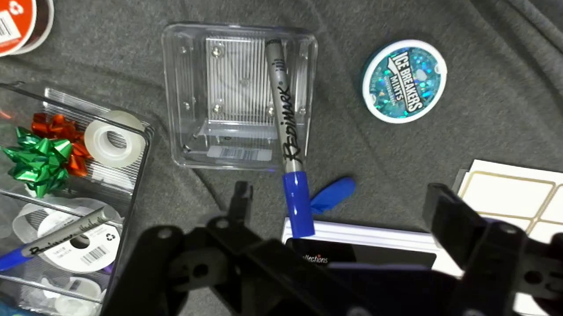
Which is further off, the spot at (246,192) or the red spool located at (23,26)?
red spool located at (23,26)
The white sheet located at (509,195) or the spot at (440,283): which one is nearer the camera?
spot at (440,283)
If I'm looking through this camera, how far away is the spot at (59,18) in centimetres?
29.0
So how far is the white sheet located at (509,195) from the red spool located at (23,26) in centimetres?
51.3
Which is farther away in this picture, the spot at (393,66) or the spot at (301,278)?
spot at (393,66)
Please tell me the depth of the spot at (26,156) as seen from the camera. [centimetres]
29.1
